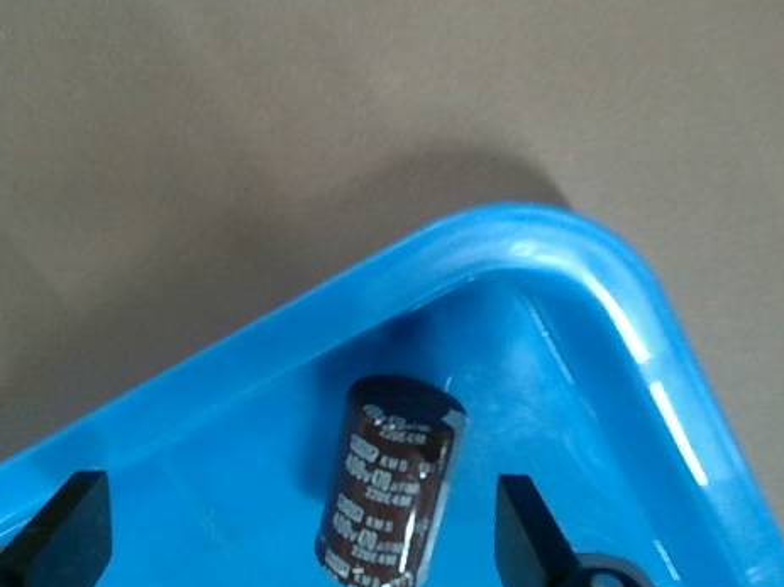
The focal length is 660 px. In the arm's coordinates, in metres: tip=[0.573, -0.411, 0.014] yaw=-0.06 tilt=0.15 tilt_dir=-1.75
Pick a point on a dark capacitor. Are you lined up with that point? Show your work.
Dark capacitor: at (390, 484)
Where the gripper would land: (308, 466)
Offset right in the picture ≈ 0.021 m
Offset up in the picture ≈ 0.013 m (measured parallel to the ground, though from here the point appears below the landing spot)
Picture right, in the arm's axes = (cos(yaw), sin(yaw)) = (cos(-0.06), sin(-0.06)) = (0.998, -0.060)
Picture up, in the arm's axes = (-sin(yaw), cos(yaw)) = (0.060, 0.998)
Move = offset right × picture right + offset up × picture up = 0.021 × (0.998, -0.060) + 0.013 × (0.060, 0.998) = (0.022, 0.012) m
Goal = tip + move = (0.573, -0.411) + (0.022, 0.012) = (0.595, -0.399) m
Length of the move = √(0.022² + 0.012²) = 0.025 m
Lined up (within 0.02 m)? 0.025 ≥ 0.02, so no
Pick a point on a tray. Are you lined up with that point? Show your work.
Tray: at (593, 273)
Where the gripper would land: (308, 466)
Offset right in the picture ≈ 0.064 m
Offset up in the picture ≈ 0.064 m
Picture right, in the arm's axes = (cos(yaw), sin(yaw)) = (cos(-0.06), sin(-0.06)) = (0.998, -0.060)
Picture up, in the arm's axes = (-sin(yaw), cos(yaw)) = (0.060, 0.998)
Move = offset right × picture right + offset up × picture up = 0.064 × (0.998, -0.060) + 0.064 × (0.060, 0.998) = (0.068, 0.060) m
Goal = tip + move = (0.573, -0.411) + (0.068, 0.060) = (0.641, -0.351) m
Length of the move = √(0.068² + 0.060²) = 0.091 m
Lined up (within 0.02 m)? 0.091 ≥ 0.02, so no
